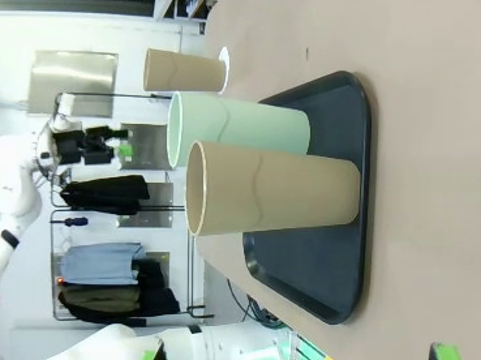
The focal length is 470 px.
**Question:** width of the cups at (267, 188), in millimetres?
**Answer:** Looks like 71 millimetres.

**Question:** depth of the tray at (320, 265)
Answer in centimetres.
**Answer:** Looks like 53 centimetres.

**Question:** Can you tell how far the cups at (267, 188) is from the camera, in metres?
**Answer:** About 0.40 metres from the camera.

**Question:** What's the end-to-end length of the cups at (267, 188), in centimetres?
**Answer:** I'd put the cups at (267, 188) at 17 centimetres.

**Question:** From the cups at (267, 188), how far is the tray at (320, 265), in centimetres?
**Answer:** Best guess: 16 centimetres.

